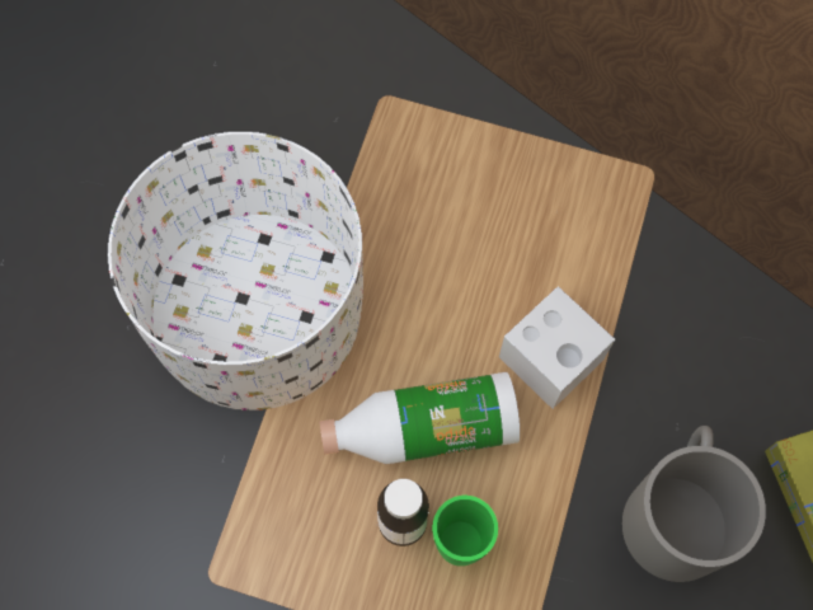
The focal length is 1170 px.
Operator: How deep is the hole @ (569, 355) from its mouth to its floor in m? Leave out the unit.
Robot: 0.015
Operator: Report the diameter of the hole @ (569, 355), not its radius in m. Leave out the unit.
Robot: 0.023
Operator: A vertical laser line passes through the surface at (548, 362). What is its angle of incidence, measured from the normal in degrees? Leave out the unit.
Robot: 0
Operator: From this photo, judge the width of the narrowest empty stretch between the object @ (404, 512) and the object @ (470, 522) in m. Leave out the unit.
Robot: 0.006
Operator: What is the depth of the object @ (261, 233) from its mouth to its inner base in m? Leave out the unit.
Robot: 0.155
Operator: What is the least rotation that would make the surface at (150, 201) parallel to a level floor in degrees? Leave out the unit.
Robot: 89
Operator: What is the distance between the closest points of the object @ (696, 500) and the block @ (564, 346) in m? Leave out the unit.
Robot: 0.103
